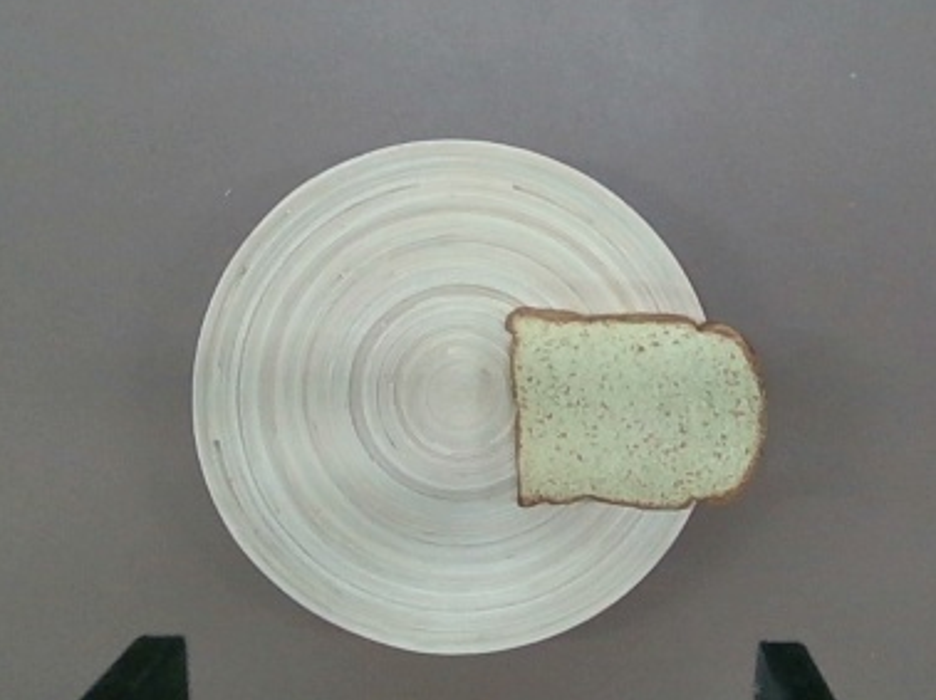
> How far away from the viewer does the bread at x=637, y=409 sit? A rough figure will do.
21 in.
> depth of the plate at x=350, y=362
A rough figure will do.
22 in.
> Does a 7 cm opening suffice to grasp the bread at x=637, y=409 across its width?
No.
